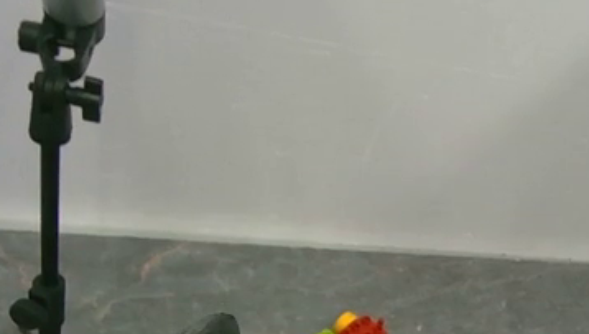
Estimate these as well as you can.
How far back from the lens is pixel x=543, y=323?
Approx. 790 millimetres
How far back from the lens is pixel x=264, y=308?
Approx. 731 millimetres
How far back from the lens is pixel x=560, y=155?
Approx. 835 millimetres
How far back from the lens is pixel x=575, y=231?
Approx. 906 millimetres
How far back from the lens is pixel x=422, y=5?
Approx. 712 millimetres
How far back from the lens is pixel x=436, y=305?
Approx. 784 millimetres
